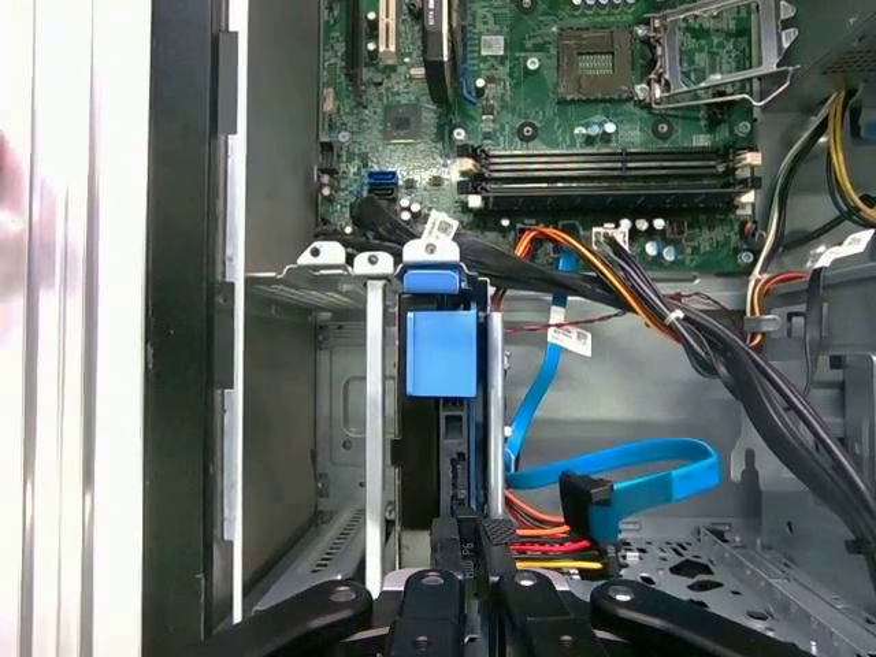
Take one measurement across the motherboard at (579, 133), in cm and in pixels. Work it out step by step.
Real size ≈ 24.3 cm
Endpoints: (322, 126), (755, 139)
Size in the image = √((755 − 322)² + (139 − 126)²) = 433 px
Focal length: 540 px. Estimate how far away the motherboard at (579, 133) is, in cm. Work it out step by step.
Depth = focal length × real size ÷ size in the image = 540 × 24.3 ÷ 433 = 30.3 cm
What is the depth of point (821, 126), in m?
0.284
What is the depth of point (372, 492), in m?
0.169
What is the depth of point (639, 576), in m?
0.258
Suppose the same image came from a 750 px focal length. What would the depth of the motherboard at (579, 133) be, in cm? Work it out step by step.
Depth = focal length × real size ÷ size in the image = 750 × 24.3 ÷ 433 = 42.1 cm
